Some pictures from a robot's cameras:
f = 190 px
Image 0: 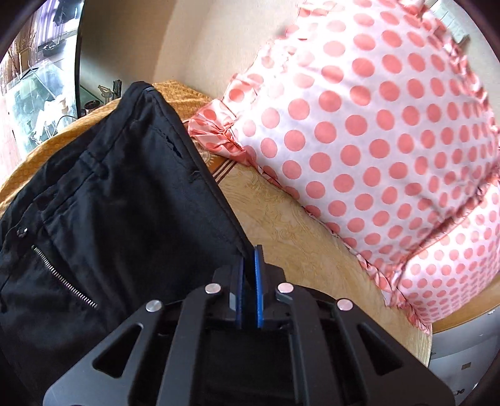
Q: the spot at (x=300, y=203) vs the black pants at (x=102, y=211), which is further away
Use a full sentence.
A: Of the spot at (x=300, y=203) and the black pants at (x=102, y=211), the one with the larger depth is the spot at (x=300, y=203).
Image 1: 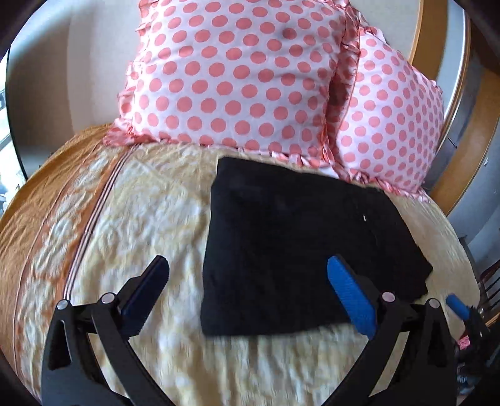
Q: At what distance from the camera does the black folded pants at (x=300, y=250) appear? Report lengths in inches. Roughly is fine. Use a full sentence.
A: From where the picture was taken, the black folded pants at (x=300, y=250) are about 8 in away.
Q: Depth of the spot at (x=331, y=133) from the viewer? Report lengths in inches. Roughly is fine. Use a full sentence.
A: The scene depth at the spot at (x=331, y=133) is 17 in.
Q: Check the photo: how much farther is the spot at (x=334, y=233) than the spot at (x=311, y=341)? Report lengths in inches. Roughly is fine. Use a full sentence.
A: The distance from the camera to the spot at (x=334, y=233) minus the distance to the spot at (x=311, y=341) comes out to 3 in.
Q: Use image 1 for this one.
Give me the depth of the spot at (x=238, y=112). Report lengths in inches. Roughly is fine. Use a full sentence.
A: The scene depth at the spot at (x=238, y=112) is 13 in.
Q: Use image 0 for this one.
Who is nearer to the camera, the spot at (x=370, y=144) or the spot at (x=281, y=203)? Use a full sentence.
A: Of the spot at (x=370, y=144) and the spot at (x=281, y=203), the one in front from the camera's view is the spot at (x=370, y=144).
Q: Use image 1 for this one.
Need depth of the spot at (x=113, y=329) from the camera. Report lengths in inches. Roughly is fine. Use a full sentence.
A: The camera is separated from the spot at (x=113, y=329) by 2 in.
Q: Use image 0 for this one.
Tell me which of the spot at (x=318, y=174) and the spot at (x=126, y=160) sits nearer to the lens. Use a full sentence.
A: Of the two, the spot at (x=318, y=174) and the spot at (x=126, y=160), the one nearest the camera is the spot at (x=126, y=160).
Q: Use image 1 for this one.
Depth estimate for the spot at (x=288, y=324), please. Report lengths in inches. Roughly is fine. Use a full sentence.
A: The distance between the lens and the spot at (x=288, y=324) is 6 in.
